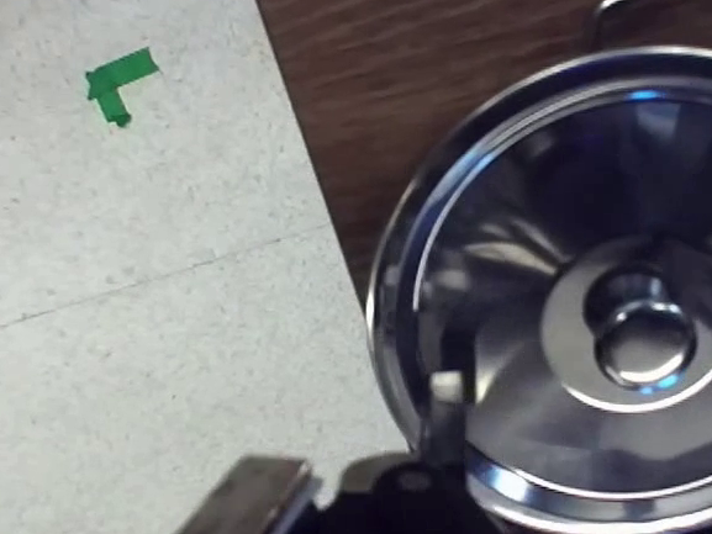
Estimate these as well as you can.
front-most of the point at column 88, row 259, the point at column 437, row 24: point at column 437, row 24
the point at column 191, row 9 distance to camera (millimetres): 871
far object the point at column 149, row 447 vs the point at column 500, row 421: point at column 149, row 447
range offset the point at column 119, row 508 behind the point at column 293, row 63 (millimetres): 891
